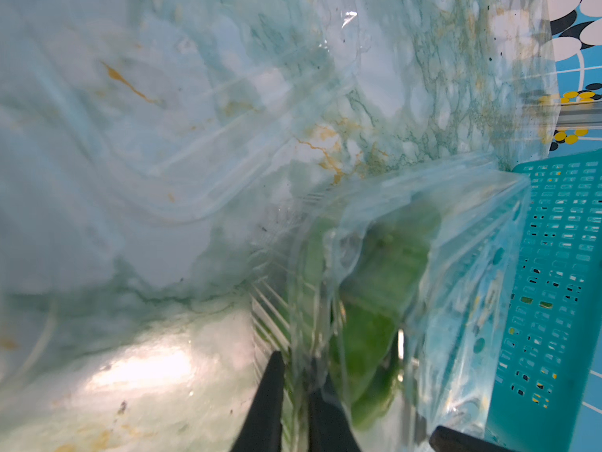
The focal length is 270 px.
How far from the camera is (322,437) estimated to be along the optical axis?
0.206 feet

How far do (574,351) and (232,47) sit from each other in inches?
11.72

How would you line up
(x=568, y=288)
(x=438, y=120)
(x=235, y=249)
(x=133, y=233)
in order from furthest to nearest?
(x=568, y=288) > (x=438, y=120) > (x=235, y=249) > (x=133, y=233)

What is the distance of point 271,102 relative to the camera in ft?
0.357

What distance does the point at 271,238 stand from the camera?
124mm

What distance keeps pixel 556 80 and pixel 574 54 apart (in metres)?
0.039

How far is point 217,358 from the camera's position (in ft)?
0.386

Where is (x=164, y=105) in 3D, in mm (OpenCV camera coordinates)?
(-44, -37, 84)

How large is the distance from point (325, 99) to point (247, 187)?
0.057 m

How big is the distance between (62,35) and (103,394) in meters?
0.103

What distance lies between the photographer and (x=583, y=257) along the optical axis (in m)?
0.249

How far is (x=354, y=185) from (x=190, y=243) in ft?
0.313

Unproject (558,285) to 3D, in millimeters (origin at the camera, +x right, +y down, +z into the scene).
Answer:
(227, 49, 248)

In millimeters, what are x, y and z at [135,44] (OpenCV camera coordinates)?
(-49, -51, 75)

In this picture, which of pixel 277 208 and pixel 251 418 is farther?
pixel 277 208

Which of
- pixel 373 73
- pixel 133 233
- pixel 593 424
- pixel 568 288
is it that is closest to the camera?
pixel 133 233

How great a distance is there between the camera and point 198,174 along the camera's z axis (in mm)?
96

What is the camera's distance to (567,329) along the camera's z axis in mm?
223

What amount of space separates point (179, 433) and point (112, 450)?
0.025 meters

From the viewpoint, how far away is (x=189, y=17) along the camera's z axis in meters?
0.083

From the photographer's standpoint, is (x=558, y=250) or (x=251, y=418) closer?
(x=251, y=418)

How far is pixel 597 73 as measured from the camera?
0.438 metres

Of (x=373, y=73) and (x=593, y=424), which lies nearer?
(x=373, y=73)
